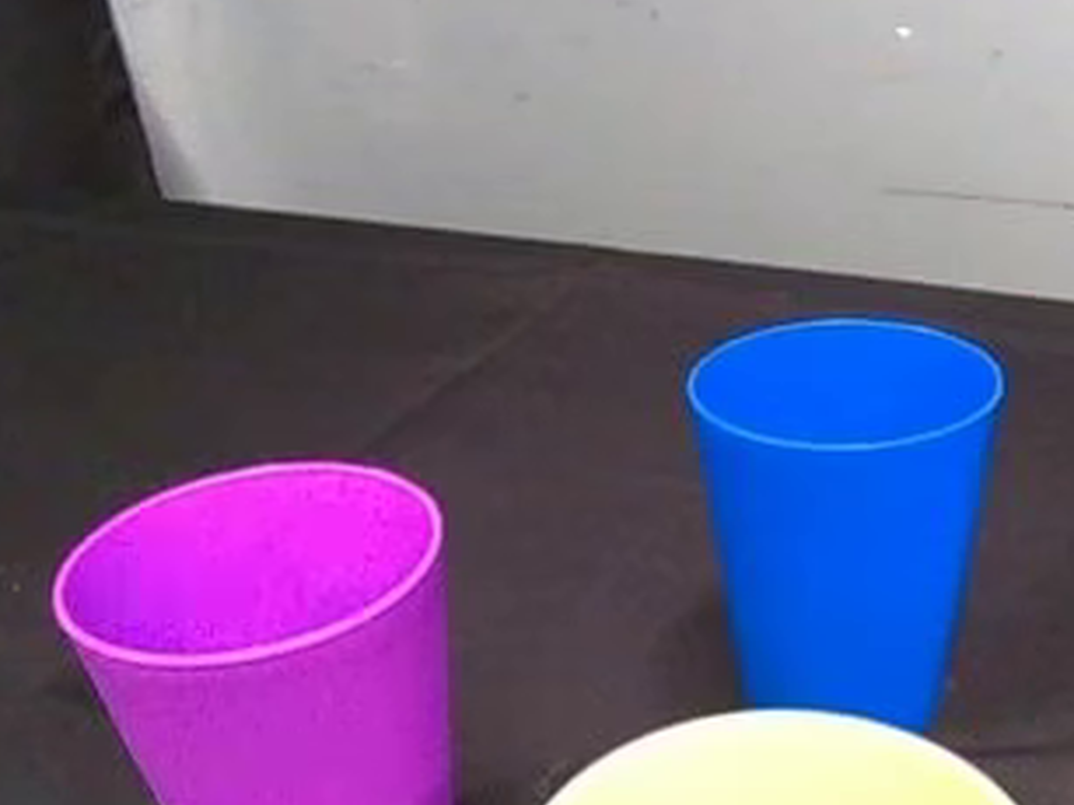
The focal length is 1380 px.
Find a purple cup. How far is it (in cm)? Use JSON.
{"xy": [253, 617], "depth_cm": 26.2}
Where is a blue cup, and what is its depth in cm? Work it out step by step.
Pixel: (851, 617)
Endpoints: (710, 497), (973, 534)
Span in pixels = √((973 - 710)² + (534 - 497)²) = 266 px
Physical span ≈ 5.3 cm
Distance = focal length × physical span / span in pixels = 1380 × 5.3 / 266 = 27.5 cm
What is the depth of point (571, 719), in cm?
32.1
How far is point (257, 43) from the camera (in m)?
0.96
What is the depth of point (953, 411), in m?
0.29
